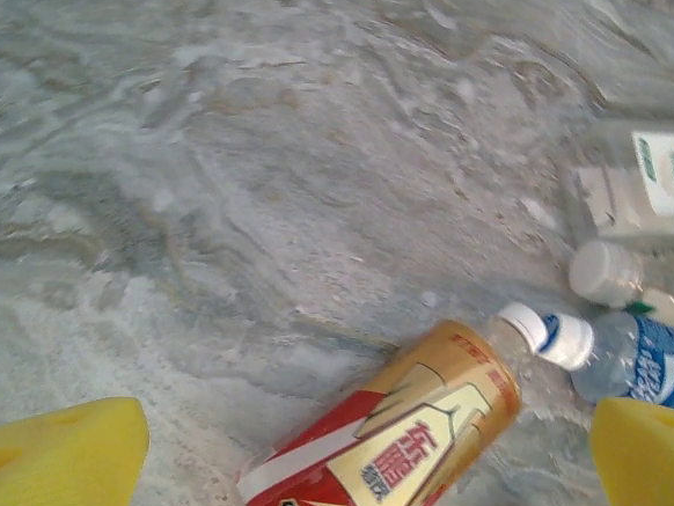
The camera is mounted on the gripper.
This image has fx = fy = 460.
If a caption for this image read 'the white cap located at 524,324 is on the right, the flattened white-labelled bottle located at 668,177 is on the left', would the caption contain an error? yes
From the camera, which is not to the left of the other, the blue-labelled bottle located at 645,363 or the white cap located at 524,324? the blue-labelled bottle
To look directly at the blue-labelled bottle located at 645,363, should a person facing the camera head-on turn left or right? left
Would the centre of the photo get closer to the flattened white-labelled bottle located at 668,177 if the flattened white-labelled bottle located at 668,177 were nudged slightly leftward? yes
